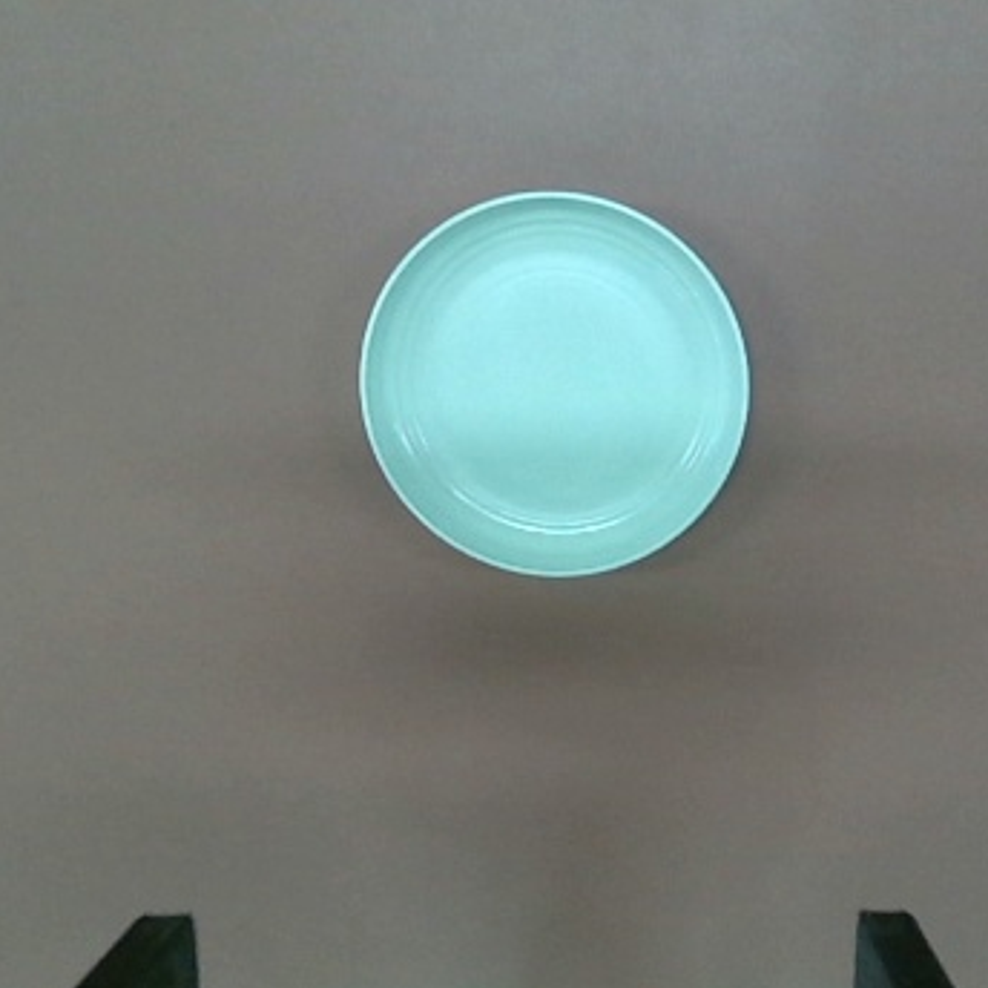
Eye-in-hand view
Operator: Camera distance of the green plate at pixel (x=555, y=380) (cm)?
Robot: Roughly 58.6 centimeters.
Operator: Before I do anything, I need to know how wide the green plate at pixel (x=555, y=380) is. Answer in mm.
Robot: Roughly 197 millimeters.
